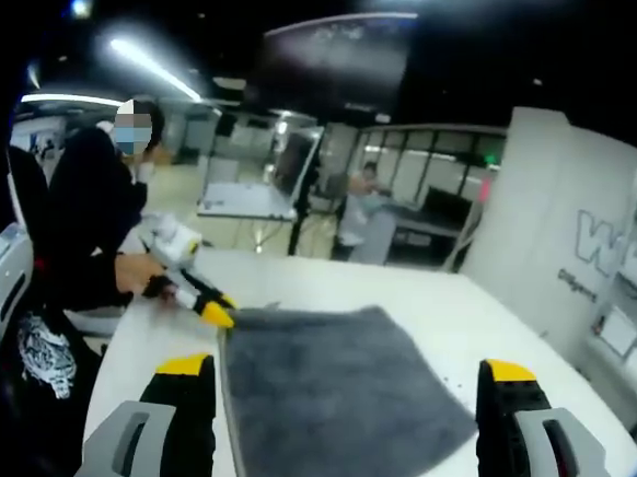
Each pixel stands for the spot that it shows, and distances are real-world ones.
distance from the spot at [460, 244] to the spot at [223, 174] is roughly 352 centimeters
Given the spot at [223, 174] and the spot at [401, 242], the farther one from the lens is the spot at [223, 174].
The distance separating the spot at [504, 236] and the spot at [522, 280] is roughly 53 centimeters.
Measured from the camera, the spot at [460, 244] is 231 centimeters away.
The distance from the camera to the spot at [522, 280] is 168 centimeters.
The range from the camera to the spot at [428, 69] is 238 centimeters.
